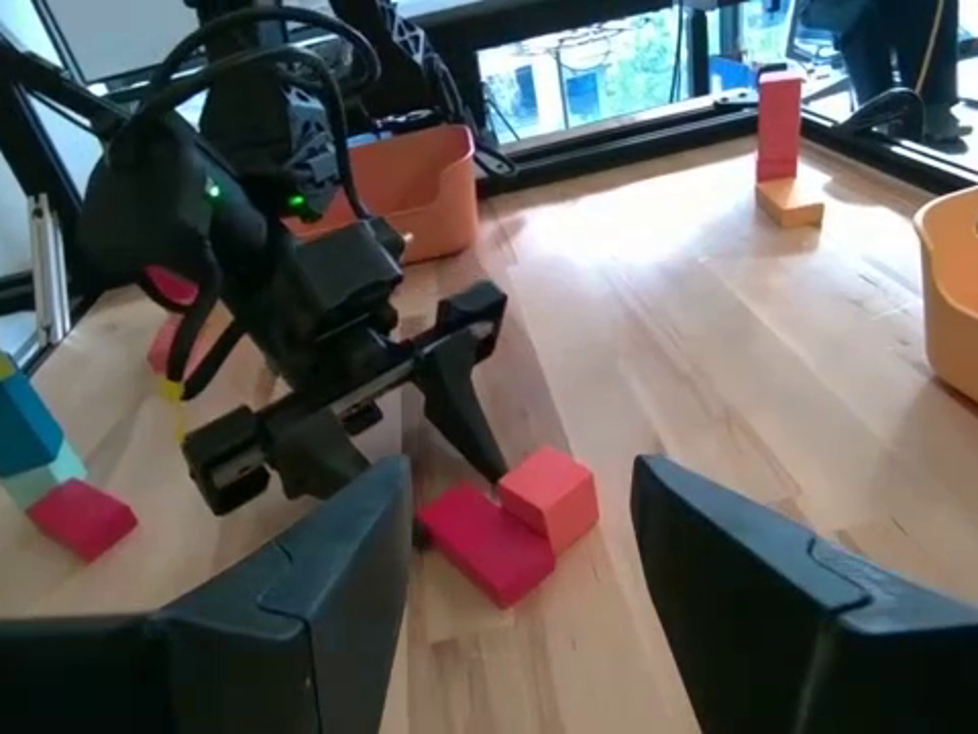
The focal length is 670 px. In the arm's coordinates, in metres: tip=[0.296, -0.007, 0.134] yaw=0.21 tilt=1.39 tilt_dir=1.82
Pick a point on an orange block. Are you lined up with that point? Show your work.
Orange block: pixel (549, 488)
Going straight down, the gripper lands: below the picture
Offset right in the picture ≈ -0.001 m
Offset up in the picture ≈ 0.130 m
Picture right, in the arm's axes = (cos(yaw), sin(yaw)) = (cos(0.21), sin(0.21)) = (0.978, 0.208)
Picture up, in the arm's axes = (-sin(yaw), cos(yaw)) = (-0.208, 0.978)
Move = offset right × picture right + offset up × picture up = -0.001 × (0.978, 0.208) + 0.130 × (-0.208, 0.978) = (-0.028, 0.127) m
New position = tip + move = (0.296, -0.007) + (-0.028, 0.127) = (0.268, 0.120) m
Length of the move = √((-0.028)² + 0.127²) = 0.130 m
Lined up (within 0.02 m)? 0.130 ≥ 0.02, so no
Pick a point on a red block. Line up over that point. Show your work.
Red block: pixel (485, 541)
Going straight down, the gripper lands: below the picture
Offset right in the picture ≈ -0.031 m
Offset up in the picture ≈ 0.119 m
Picture right, in the arm's axes = (cos(yaw), sin(yaw)) = (cos(0.21), sin(0.21)) = (0.978, 0.208)
Picture up, in the arm's axes = (-sin(yaw), cos(yaw)) = (-0.208, 0.978)
Move = offset right × picture right + offset up × picture up = -0.031 × (0.978, 0.208) + 0.119 × (-0.208, 0.978) = (-0.055, 0.110) m
New position = tip + move = (0.296, -0.007) + (-0.055, 0.110) = (0.241, 0.103) m
Length of the move = √((-0.055)² + 0.110²) = 0.123 m
Already lined up (within 0.02 m)? 0.123 ≥ 0.02, so no
